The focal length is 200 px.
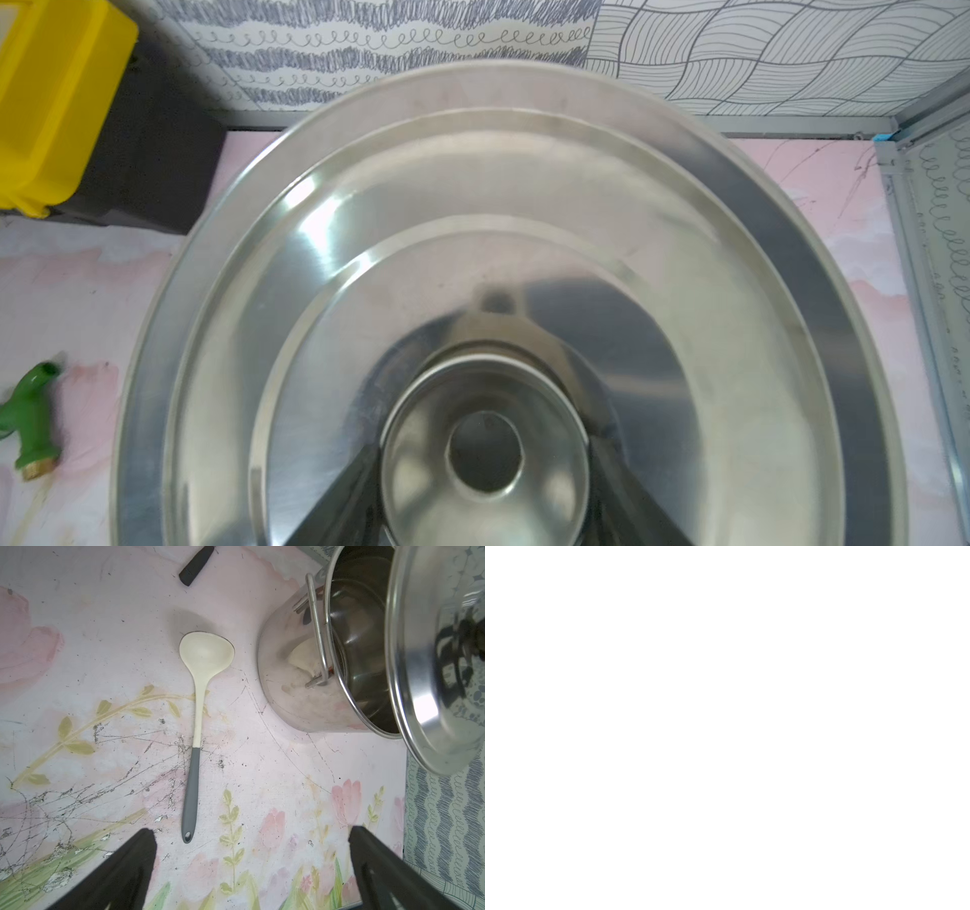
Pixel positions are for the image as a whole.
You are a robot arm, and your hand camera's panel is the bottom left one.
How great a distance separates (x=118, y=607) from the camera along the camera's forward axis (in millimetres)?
280

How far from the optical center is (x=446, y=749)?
0.198 m

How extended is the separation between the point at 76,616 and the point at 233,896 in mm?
439

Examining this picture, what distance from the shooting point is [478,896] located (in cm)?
47.0

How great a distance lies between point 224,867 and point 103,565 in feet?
1.455

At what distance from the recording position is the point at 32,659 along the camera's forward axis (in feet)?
0.800

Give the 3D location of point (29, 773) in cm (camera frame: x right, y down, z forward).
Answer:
(-23.9, 4.7, 24.2)

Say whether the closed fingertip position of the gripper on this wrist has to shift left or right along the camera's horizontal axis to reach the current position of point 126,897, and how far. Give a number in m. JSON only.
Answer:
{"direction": "left", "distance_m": 0.050}

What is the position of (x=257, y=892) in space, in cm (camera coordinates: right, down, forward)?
(2.9, 26.9, 36.0)

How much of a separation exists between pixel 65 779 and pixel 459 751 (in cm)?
44.9

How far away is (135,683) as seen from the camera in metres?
0.288

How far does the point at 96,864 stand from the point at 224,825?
0.552ft

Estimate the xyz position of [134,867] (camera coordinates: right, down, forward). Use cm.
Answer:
(-4.2, 5.1, 8.4)

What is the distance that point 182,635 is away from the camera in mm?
315

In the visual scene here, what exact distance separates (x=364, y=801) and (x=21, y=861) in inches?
23.57

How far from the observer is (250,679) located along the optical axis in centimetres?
36.3

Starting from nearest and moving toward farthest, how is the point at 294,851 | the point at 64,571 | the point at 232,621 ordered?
the point at 64,571 < the point at 232,621 < the point at 294,851

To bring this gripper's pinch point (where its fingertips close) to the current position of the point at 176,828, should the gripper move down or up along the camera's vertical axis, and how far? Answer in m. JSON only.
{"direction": "down", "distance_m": 0.088}

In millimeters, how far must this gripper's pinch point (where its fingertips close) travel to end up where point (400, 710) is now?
165

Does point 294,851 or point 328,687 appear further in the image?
point 294,851

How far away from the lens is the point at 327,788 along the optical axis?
0.437 metres

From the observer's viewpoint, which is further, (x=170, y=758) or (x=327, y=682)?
(x=170, y=758)

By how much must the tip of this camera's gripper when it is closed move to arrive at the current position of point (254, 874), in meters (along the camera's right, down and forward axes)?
(0.017, 0.188, 0.261)

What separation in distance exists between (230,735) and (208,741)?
0.124 ft

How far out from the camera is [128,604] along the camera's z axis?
11.22 inches

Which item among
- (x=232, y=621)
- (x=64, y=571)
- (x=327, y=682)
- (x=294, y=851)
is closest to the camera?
(x=327, y=682)

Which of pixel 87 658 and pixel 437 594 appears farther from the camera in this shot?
pixel 87 658
